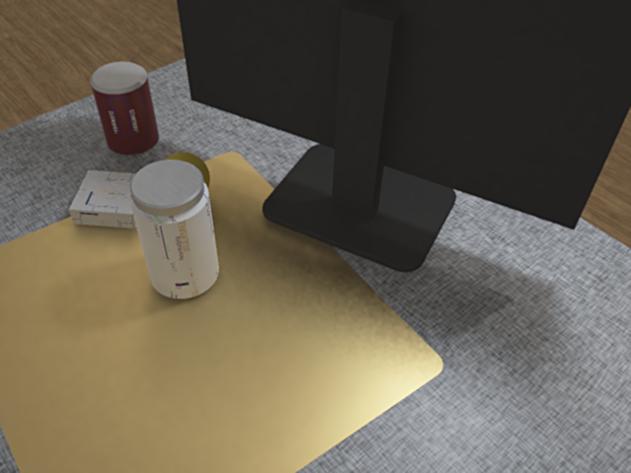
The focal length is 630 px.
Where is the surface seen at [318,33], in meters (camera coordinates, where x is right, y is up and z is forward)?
(0.004, 0.220, 0.684)

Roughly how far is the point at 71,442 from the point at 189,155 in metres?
0.365

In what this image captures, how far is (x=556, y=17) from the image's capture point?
1.828 feet

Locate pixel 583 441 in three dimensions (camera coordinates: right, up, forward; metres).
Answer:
(0.259, -0.199, 0.613)

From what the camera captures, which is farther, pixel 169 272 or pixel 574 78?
pixel 169 272

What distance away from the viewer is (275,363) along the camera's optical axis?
2.186ft

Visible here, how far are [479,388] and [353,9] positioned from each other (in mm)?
402

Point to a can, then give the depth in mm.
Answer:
[125, 107], 833 mm

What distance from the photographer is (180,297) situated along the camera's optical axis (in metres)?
0.713

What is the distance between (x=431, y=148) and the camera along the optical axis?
715 millimetres

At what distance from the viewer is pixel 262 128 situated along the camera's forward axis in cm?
94.4

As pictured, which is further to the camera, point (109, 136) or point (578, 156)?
point (109, 136)

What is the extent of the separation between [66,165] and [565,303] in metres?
0.674

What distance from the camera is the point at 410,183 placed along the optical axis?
85.0cm

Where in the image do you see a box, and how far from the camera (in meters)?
[104, 200], 0.792 meters

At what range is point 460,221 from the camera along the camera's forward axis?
0.818m

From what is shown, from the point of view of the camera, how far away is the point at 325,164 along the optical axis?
875 millimetres

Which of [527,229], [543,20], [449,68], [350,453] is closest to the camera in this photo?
[543,20]

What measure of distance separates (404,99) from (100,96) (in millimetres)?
402
